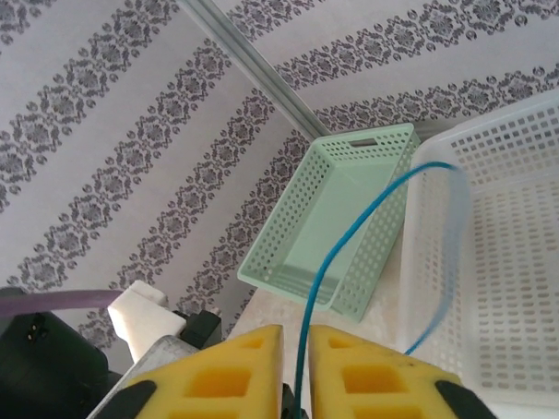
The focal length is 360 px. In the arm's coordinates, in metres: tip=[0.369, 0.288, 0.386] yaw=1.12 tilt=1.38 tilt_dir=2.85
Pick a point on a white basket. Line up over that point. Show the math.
White basket: at (516, 257)
Where the gripper would land: below the image
Error right in the image ~ 0.051 m
Error up in the image ~ 0.244 m
Image right, in the arm's axes = (cos(yaw), sin(yaw)) = (cos(1.12), sin(1.12)) = (0.436, 0.900)
Image up, in the arm's axes = (-sin(yaw), cos(yaw)) = (-0.900, 0.436)
Move = error right * image right + error up * image up = 0.051 * (0.436, 0.900) + 0.244 * (-0.900, 0.436) = (-0.197, 0.152) m
New position = tip + move = (0.369, 0.288) + (-0.197, 0.152) = (0.172, 0.440) m
Length of the move = sqrt((-0.197)**2 + 0.152**2) = 0.249 m
Lined up to begin with (within 0.02 m)? 0.249 >= 0.02, so no
